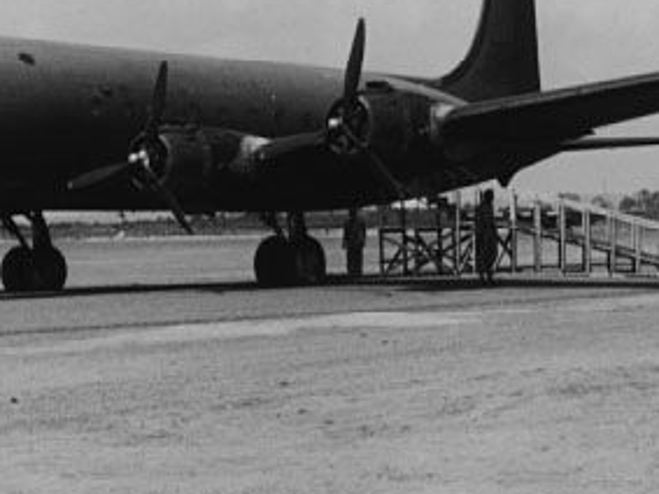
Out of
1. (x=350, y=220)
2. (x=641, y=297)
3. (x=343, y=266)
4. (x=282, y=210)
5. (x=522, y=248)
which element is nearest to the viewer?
(x=641, y=297)

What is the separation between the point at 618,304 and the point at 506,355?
7391mm

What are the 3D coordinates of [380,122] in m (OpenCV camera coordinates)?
(0.82, -2.01, 23.28)

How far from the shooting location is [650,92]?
22.0m

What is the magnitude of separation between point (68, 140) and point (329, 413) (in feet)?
47.5

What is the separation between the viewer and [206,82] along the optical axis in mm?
25521

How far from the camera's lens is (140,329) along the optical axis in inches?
641

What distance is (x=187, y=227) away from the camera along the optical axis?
22.0 metres

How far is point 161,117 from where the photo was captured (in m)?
24.0

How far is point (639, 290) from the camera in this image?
2388 cm

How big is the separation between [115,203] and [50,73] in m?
2.63

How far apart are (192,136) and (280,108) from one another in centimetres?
347

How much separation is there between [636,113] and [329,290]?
6.00 metres

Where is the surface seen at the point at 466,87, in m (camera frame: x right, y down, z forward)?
(2.90, -3.37, 30.54)

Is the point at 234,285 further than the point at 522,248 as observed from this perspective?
No

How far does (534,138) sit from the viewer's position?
977 inches

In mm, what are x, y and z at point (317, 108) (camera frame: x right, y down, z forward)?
(-226, -2686, 28015)

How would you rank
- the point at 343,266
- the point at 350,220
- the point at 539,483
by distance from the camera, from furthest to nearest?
the point at 343,266, the point at 350,220, the point at 539,483

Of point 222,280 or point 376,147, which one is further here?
point 222,280

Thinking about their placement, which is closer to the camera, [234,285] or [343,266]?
[234,285]

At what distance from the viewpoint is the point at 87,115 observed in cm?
2339

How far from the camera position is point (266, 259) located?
26.8m

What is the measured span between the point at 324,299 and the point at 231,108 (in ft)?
16.8
